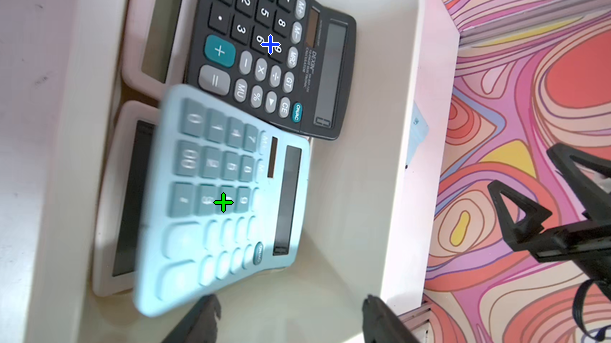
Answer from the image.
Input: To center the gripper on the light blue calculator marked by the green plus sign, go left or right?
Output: left
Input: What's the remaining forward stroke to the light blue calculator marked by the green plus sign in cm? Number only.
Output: 6.5
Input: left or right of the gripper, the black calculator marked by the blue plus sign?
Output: left
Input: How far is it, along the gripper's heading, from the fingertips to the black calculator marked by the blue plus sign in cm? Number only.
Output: 16.5
